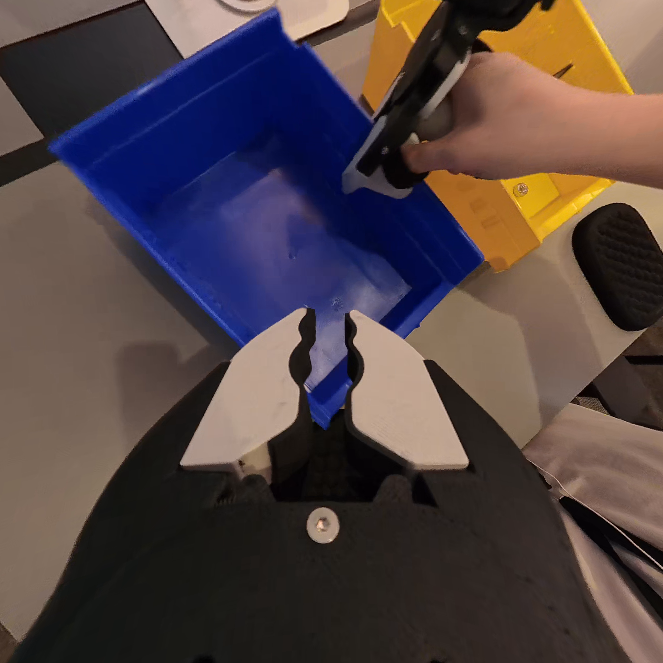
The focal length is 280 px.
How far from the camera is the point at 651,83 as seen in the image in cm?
46.0

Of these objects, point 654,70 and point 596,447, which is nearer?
point 596,447

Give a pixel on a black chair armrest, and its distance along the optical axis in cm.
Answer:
(624,265), 40.1 cm

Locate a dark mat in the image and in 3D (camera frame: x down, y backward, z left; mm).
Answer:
(89, 61), at (-285, -293, 254)

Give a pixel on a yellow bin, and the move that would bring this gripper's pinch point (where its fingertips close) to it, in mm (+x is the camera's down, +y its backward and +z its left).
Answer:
(484, 222), offset (-114, -170, -173)

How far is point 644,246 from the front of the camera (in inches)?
16.15

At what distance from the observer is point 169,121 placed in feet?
0.766

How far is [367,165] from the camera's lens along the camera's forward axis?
229 millimetres

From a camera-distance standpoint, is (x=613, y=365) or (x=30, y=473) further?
(x=613, y=365)

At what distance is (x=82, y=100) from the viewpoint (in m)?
0.290

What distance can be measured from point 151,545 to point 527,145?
0.266 meters

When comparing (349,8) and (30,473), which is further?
(349,8)

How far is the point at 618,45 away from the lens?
1.478ft

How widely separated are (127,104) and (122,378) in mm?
236

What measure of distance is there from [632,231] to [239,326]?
0.567 metres

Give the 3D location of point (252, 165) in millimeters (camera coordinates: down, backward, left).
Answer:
(-191, -321, 91)

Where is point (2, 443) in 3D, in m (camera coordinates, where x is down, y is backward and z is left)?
(0.105, -0.259, 0.306)

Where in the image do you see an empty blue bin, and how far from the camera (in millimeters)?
[201, 107], 245 millimeters

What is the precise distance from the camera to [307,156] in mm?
330

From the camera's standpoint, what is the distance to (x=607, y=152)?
0.178m

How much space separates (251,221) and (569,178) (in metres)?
0.439
